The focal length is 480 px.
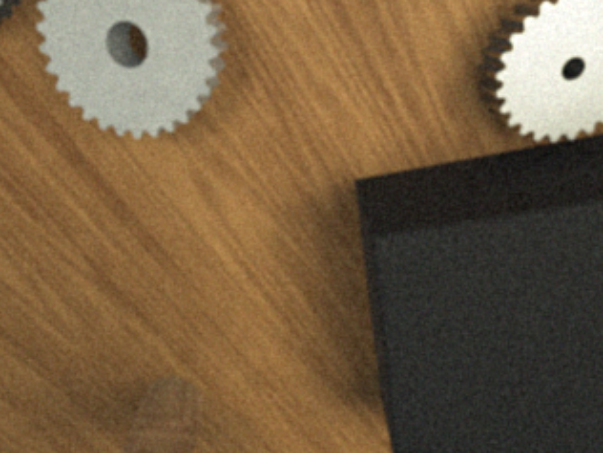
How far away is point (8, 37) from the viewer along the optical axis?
0.14 m

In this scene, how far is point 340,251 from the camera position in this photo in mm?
172

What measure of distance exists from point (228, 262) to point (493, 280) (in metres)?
0.09

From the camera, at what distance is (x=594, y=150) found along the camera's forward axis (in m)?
0.15

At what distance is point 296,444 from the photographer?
0.693 ft

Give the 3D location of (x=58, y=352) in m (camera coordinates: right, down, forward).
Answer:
(-0.106, 0.055, 0.190)

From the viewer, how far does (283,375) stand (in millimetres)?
195

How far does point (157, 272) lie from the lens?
175 mm

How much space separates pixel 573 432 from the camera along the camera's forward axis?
0.15m

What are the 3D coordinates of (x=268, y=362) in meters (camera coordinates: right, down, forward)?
(-0.015, 0.057, 0.192)

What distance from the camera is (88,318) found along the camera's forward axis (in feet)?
0.60

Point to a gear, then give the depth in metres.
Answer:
(103, 43), 0.126 metres
